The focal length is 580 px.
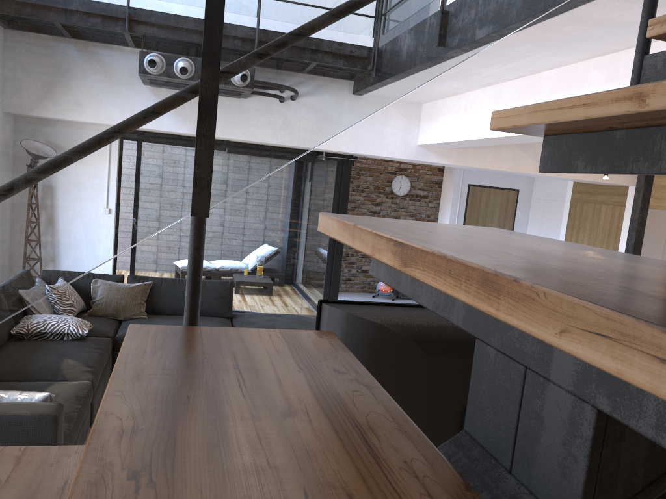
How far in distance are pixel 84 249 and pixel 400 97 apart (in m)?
0.55

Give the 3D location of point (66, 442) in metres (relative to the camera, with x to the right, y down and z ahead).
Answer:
(-1.29, 0.89, 2.79)

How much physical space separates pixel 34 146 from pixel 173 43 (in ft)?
0.82

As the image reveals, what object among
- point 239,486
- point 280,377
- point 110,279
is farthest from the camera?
point 110,279

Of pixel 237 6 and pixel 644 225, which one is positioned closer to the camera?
pixel 237 6

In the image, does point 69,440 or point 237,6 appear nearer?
point 237,6

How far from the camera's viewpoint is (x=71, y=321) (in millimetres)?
4261

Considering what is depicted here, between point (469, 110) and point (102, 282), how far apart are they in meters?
3.64

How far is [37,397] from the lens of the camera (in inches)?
105

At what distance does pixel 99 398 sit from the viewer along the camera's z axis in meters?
3.89

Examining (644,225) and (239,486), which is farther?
(644,225)

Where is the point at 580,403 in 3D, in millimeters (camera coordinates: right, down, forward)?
(177, 104, 413)

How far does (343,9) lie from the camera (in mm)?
898

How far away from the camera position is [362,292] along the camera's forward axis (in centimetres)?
1037

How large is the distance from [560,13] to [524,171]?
161 inches

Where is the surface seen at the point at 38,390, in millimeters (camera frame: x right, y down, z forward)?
(-1678, 750, 3280)

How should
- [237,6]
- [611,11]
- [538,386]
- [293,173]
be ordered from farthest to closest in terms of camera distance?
[293,173] > [611,11] > [237,6] > [538,386]

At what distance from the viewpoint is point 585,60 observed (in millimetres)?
3773

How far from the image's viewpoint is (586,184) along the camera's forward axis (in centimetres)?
818

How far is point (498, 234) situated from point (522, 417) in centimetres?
34

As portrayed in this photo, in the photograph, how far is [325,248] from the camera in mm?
6963

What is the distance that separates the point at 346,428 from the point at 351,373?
163mm

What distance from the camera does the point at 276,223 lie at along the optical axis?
6954mm
